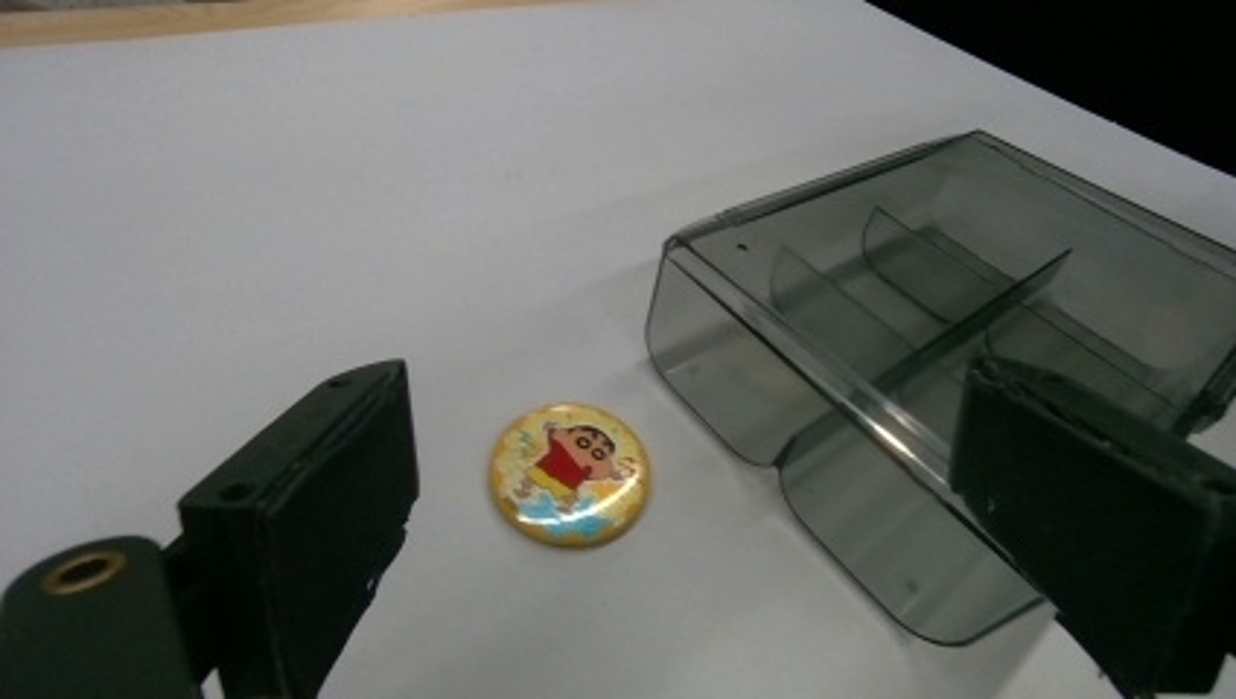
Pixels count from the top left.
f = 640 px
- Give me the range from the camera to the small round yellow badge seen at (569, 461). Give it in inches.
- 6.8 in.
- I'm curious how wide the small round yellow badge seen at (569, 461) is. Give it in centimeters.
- 4.3 cm.
